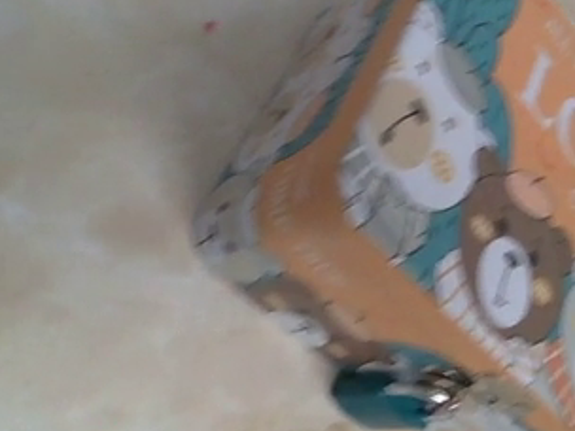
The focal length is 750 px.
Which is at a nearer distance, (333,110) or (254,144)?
(333,110)

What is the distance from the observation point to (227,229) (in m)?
0.218

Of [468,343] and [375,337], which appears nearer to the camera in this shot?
[468,343]

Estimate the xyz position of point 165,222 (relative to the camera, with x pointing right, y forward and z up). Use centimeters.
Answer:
(-3.7, 22.9, -0.2)

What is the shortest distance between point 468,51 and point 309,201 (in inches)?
2.85

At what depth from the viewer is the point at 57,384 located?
200mm

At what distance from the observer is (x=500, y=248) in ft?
0.682

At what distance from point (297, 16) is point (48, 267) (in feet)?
0.444

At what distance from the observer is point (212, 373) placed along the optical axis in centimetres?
22.9

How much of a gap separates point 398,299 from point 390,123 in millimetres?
46

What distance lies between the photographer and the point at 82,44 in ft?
0.735

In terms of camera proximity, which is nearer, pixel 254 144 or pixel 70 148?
pixel 70 148

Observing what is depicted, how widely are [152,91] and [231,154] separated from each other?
0.033 meters

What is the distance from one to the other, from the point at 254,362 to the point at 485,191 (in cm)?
9.0

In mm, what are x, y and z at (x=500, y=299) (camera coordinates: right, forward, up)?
(59, 203, -23)

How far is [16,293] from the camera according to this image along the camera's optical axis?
198 millimetres

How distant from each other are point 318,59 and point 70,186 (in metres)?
0.092

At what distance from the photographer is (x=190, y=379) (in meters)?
0.224

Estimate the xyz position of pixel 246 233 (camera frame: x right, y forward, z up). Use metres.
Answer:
(-0.011, 0.211, -0.005)

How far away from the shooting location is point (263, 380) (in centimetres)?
23.9

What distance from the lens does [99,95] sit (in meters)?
0.224
